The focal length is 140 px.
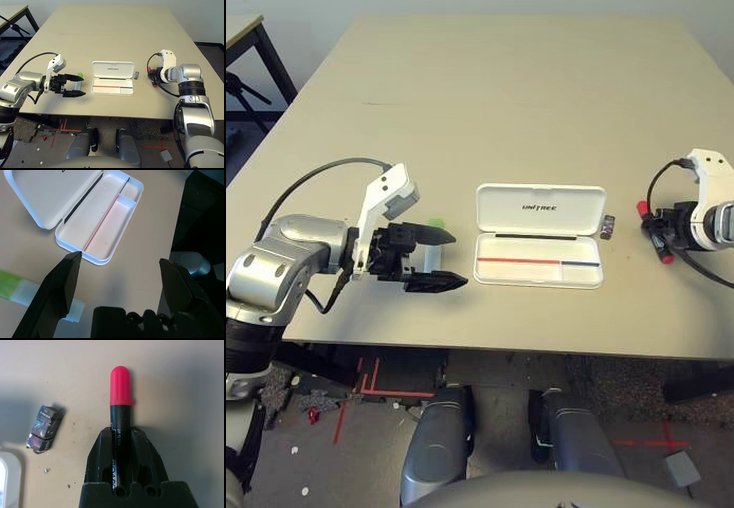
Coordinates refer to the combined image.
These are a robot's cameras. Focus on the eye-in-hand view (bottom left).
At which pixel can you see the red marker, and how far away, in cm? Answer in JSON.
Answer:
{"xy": [121, 385], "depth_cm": 11.1}

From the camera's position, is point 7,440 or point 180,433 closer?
point 180,433

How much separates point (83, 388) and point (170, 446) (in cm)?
9.5

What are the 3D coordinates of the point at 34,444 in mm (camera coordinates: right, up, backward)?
(-70, -19, -128)

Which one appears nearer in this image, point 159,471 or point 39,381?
point 159,471

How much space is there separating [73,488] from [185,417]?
0.119 metres

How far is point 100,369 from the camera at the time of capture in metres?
0.126

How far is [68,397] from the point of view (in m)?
0.134

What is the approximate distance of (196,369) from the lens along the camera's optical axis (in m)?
0.110

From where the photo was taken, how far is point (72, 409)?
0.435 ft

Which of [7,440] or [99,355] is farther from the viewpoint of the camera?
[7,440]

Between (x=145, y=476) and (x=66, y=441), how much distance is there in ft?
0.272

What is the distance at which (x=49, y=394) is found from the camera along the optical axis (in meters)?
0.140

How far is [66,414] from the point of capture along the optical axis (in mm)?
135

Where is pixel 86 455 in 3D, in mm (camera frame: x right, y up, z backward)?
(-22, -29, -129)

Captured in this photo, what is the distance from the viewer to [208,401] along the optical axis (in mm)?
108

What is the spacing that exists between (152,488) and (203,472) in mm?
75

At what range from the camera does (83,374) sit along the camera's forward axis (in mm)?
130
